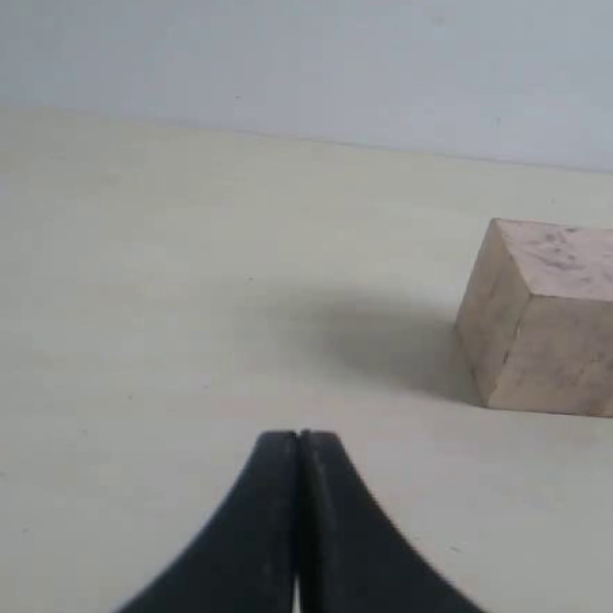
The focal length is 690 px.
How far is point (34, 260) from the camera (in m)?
0.452
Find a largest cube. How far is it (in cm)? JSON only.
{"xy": [566, 316], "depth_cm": 33.8}
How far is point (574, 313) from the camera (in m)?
0.337
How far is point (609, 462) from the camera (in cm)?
35.3
